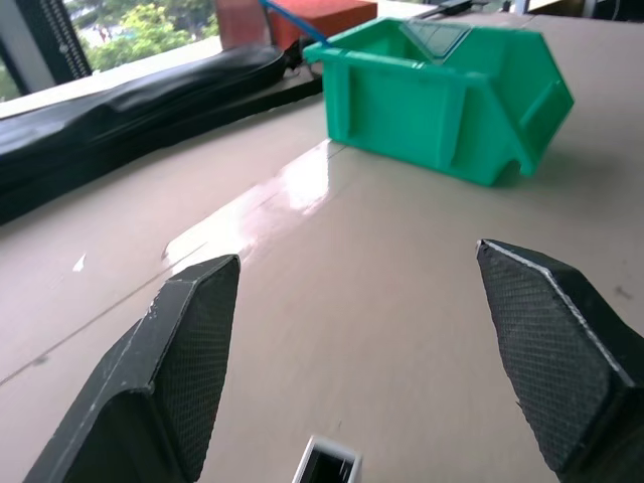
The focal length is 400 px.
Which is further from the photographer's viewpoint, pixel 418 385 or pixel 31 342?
pixel 31 342

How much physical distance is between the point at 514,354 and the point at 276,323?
0.457ft

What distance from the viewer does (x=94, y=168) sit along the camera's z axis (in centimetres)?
34.1

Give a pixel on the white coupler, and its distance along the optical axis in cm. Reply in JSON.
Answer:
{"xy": [325, 465], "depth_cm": 12.6}

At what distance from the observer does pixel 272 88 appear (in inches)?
18.21

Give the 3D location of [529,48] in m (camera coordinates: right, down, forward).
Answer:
(0.162, -0.154, 0.308)

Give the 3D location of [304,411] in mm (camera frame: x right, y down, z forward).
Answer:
(-8, 71, 168)

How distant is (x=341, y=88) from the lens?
12.45 inches

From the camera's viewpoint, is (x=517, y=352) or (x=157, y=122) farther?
(x=157, y=122)

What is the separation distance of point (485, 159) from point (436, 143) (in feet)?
0.122

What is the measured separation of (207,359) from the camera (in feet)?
0.252

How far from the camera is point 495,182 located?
0.292 meters

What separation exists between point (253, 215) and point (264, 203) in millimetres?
17

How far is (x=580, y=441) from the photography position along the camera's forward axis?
6.4 cm

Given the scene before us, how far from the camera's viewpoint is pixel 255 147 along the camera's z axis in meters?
0.368

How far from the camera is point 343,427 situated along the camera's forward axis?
0.162 meters

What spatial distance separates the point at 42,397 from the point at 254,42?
474mm

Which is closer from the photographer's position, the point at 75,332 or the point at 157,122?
the point at 75,332
